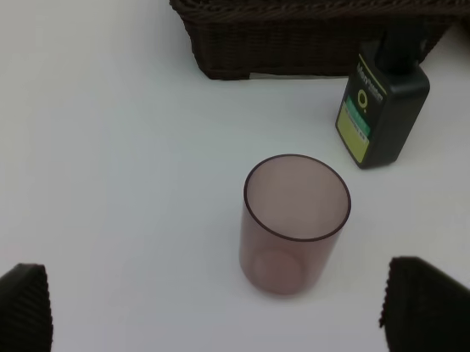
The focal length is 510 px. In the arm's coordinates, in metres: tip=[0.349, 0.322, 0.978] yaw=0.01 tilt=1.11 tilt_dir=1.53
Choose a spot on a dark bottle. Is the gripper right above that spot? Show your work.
Dark bottle: at (381, 110)
Spot straight below the gripper: below the picture
Gap right in the picture: about 0.153 m
Gap up in the picture: about 0.228 m
Picture right, in the arm's axes = (cos(yaw), sin(yaw)) = (cos(0.01), sin(0.01)) = (1.000, 0.010)
Picture up, in the arm's axes = (-sin(yaw), cos(yaw)) = (-0.010, 1.000)
Move = gap right * picture right + gap up * picture up = 0.153 * (1.000, 0.010) + 0.228 * (-0.010, 1.000) = (0.151, 0.230) m
New position = tip + move = (0.349, 0.322) + (0.151, 0.230) = (0.500, 0.552) m
Length of the move = sqrt(0.151^2 + 0.230^2) = 0.275 m
Lined up (within 0.02 m)? 0.275 >= 0.02, so no
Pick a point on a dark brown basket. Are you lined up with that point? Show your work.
Dark brown basket: at (309, 13)
Spot straight below the gripper: below the picture
Gap right in the picture: about 0.106 m
Gap up in the picture: about 0.329 m
Picture right, in the arm's axes = (cos(yaw), sin(yaw)) = (cos(0.01), sin(0.01)) = (1.000, 0.010)
Picture up, in the arm's axes = (-sin(yaw), cos(yaw)) = (-0.010, 1.000)
Move = gap right * picture right + gap up * picture up = 0.106 * (1.000, 0.010) + 0.329 * (-0.010, 1.000) = (0.103, 0.330) m
New position = tip + move = (0.349, 0.322) + (0.103, 0.330) = (0.452, 0.652) m
Length of the move = sqrt(0.103^2 + 0.330^2) = 0.346 m
Lined up (within 0.02 m)? 0.346 >= 0.02, so no
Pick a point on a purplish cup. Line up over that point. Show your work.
Purplish cup: at (296, 226)
Spot straight below the gripper: below the picture
Gap right in the picture: about 0.091 m
Gap up in the picture: about 0.155 m
Picture right, in the arm's axes = (cos(yaw), sin(yaw)) = (cos(0.01), sin(0.01)) = (1.000, 0.010)
Picture up, in the arm's axes = (-sin(yaw), cos(yaw)) = (-0.010, 1.000)
Move = gap right * picture right + gap up * picture up = 0.091 * (1.000, 0.010) + 0.155 * (-0.010, 1.000) = (0.089, 0.156) m
New position = tip + move = (0.349, 0.322) + (0.089, 0.156) = (0.438, 0.478) m
Length of the move = sqrt(0.089^2 + 0.156^2) = 0.180 m
Already lined up (within 0.02 m)? 0.180 >= 0.02, so no
